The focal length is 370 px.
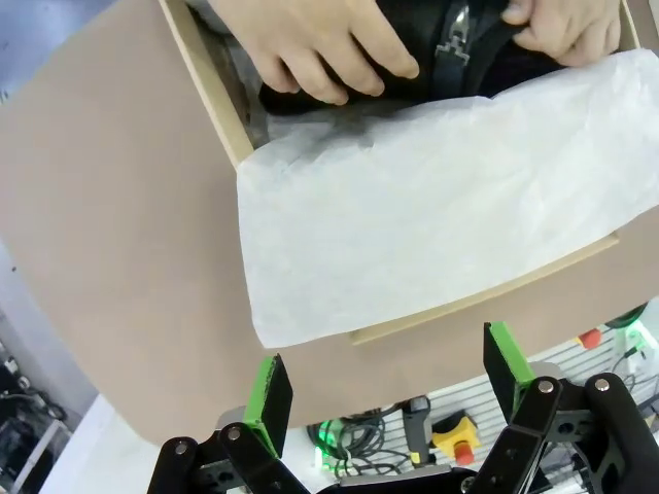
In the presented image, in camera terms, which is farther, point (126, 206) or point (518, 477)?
point (126, 206)

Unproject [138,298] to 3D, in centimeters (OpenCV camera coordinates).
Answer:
(-25.2, 4.3, 42.6)

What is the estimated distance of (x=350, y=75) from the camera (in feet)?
0.676

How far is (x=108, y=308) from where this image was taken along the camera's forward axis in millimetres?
435

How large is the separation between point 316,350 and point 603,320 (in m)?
0.394

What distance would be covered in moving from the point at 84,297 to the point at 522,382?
1.710ft

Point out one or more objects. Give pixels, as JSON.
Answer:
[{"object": "silver buckle", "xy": [453, 39]}]

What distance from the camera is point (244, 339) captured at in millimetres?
445

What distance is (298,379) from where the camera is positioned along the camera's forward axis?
18.41 inches

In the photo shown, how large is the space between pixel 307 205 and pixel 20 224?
450 mm

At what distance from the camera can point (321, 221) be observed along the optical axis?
0.238 m

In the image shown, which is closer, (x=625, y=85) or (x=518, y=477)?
(x=518, y=477)

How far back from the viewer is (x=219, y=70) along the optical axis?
255 millimetres

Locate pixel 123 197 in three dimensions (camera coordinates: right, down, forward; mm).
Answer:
(-242, -77, 369)

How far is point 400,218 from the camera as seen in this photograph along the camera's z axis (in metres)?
0.241

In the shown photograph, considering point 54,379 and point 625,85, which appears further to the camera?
point 54,379

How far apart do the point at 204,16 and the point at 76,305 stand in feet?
1.357

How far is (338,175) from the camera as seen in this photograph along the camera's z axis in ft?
0.766
